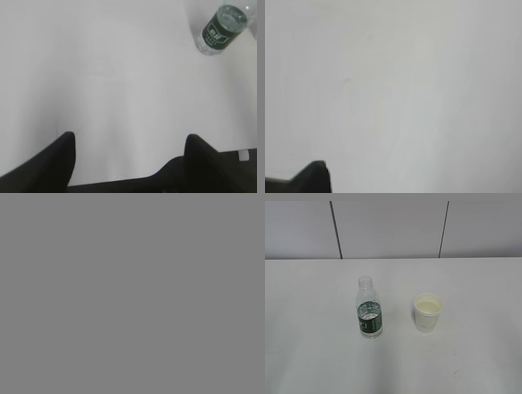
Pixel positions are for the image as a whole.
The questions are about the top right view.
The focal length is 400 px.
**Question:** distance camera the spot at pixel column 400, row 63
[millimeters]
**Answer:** 375

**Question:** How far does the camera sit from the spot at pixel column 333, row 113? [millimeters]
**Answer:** 364

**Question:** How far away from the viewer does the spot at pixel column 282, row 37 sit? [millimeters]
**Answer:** 408

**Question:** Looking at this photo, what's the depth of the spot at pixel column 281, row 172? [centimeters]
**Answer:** 34.8

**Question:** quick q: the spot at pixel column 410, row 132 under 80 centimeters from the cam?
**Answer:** Yep

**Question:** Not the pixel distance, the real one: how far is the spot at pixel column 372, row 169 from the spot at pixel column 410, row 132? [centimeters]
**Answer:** 4.4

